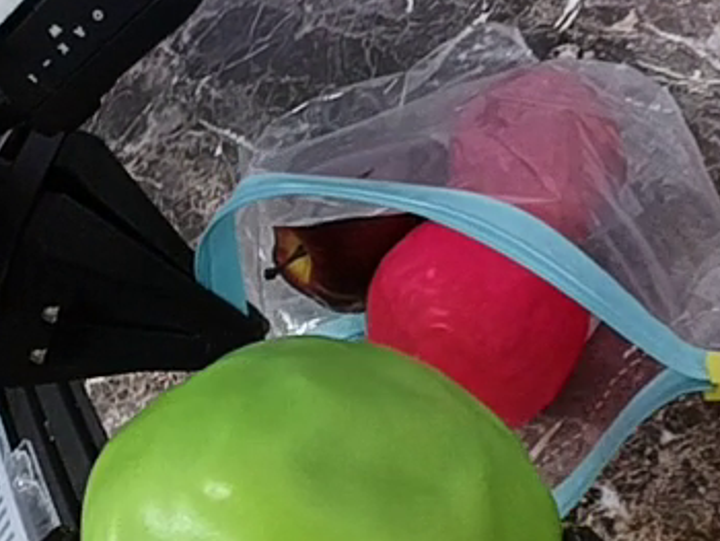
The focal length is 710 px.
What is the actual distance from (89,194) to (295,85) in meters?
0.306

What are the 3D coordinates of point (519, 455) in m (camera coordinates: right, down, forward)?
(0.022, 0.026, 0.094)

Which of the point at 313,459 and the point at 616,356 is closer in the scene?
the point at 313,459

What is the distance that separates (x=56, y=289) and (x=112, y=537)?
94mm

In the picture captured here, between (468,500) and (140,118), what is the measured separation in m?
0.530

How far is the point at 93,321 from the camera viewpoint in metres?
0.186

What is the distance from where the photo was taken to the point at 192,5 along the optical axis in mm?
111

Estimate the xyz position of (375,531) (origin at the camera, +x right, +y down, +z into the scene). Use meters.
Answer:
(0.002, 0.029, 0.076)

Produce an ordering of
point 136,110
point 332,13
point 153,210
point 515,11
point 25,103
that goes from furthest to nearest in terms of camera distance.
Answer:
point 136,110 > point 332,13 > point 515,11 > point 153,210 > point 25,103

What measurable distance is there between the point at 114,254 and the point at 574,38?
0.913 feet

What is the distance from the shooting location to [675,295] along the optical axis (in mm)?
228

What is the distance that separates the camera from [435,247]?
0.233m

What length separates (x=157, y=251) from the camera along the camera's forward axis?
0.178 metres

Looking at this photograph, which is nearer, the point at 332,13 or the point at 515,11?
the point at 515,11

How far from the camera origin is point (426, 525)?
0.255 feet

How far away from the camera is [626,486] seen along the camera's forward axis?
239 mm

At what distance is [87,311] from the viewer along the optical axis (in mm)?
185

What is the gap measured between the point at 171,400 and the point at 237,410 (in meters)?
0.012

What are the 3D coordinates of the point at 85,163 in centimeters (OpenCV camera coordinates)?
(-7.1, -2.7, 17.2)

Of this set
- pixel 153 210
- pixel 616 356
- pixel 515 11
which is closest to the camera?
pixel 153 210

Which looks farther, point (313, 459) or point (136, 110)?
point (136, 110)

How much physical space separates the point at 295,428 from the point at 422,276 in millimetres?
152

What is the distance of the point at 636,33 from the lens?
0.327 meters
